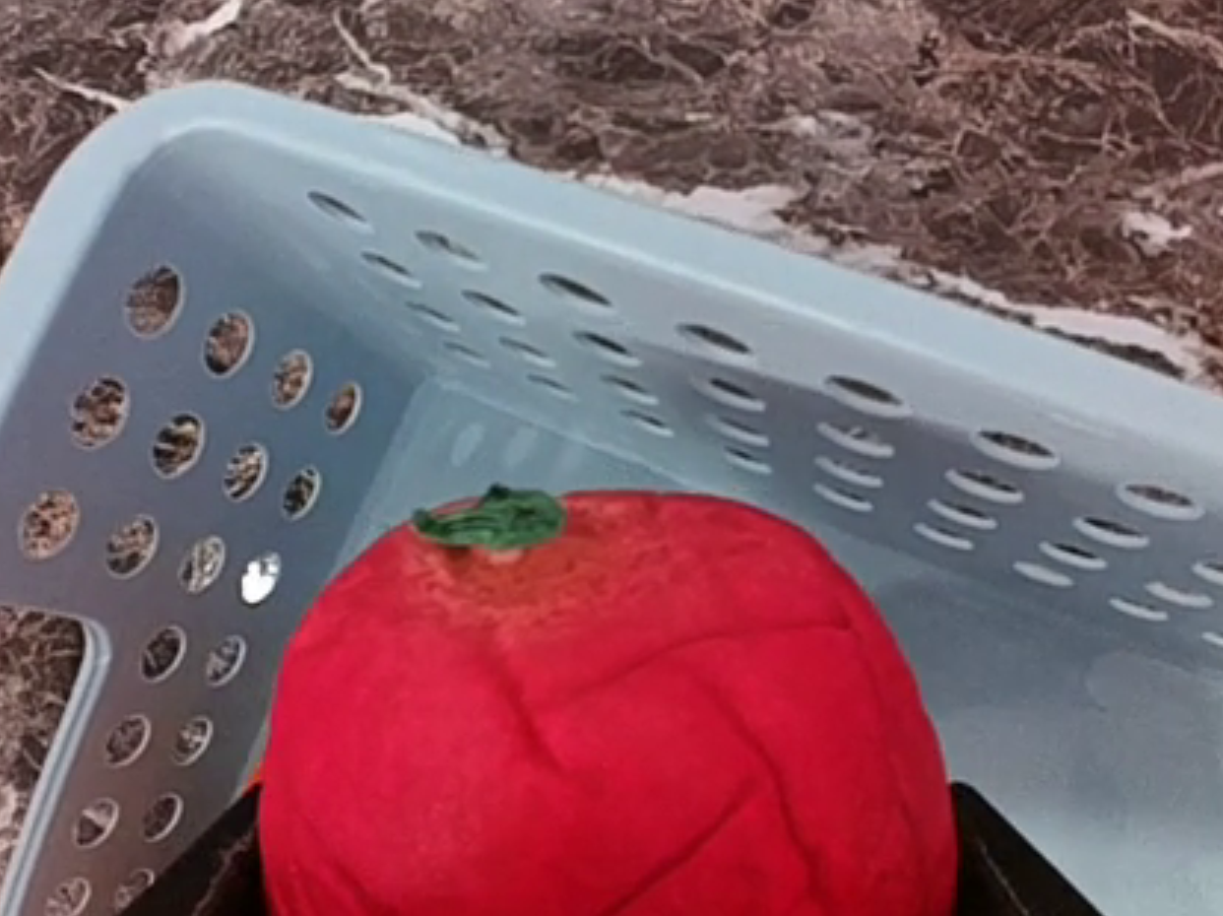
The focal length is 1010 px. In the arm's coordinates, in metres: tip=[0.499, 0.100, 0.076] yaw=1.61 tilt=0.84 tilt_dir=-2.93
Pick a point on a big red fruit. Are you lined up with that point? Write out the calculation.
Big red fruit: at (610, 781)
Spot straight below the gripper: (614, 841)
Offset right in the picture ≈ 0.006 m
Offset up in the picture ≈ 0.009 m
Picture right, in the arm's axes = (cos(yaw), sin(yaw)) = (cos(1.61), sin(1.61)) = (-0.039, 0.999)
Picture up, in the arm's axes = (-sin(yaw), cos(yaw)) = (-0.999, -0.039)
Move = offset right × picture right + offset up × picture up = 0.006 × (-0.039, 0.999) + 0.009 × (-0.999, -0.039) = (-0.009, 0.006) m
Goal = tip + move = (0.499, 0.100) + (-0.009, 0.006) = (0.490, 0.106) m
Length of the move = √((-0.009)² + 0.006²) = 0.011 m
Lined up (within 0.02 m)? 0.011 < 0.02, so yes
